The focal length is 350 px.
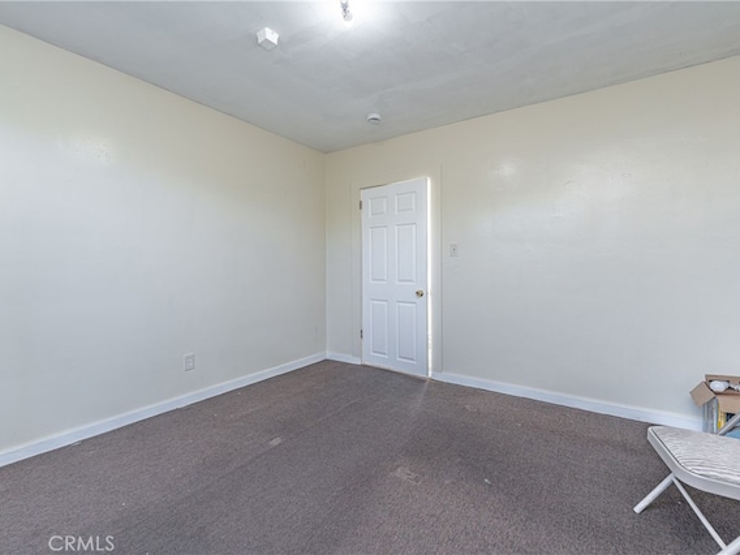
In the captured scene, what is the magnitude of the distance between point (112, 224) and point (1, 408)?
1.28m

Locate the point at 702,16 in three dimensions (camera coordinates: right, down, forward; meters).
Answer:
(1.89, -1.48, 1.98)

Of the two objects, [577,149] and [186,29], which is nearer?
[186,29]

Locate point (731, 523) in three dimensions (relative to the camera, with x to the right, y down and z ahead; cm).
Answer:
(167, 113, 161)

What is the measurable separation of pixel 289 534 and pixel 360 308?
2.78 meters

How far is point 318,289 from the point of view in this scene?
14.4 ft

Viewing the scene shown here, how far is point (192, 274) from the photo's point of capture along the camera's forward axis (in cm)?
306

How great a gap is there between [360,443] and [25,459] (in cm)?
205

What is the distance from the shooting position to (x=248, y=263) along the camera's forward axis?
3528 mm

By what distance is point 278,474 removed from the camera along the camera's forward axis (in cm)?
203

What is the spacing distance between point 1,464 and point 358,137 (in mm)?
3785

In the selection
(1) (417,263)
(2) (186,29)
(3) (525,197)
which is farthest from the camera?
(1) (417,263)

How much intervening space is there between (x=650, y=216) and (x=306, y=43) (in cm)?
275

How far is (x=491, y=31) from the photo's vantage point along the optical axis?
6.98 feet

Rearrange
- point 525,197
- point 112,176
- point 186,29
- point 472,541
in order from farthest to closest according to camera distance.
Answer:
point 525,197
point 112,176
point 186,29
point 472,541

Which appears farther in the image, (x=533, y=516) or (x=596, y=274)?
(x=596, y=274)

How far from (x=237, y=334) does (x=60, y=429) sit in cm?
140

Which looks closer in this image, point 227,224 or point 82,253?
point 82,253

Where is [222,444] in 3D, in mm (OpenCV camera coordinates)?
(-987, 1120, 2369)

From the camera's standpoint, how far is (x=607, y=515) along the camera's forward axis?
1.67m

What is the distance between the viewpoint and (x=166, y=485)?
1.93 metres

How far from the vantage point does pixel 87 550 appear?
1500 millimetres

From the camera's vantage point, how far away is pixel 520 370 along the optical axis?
3.20m
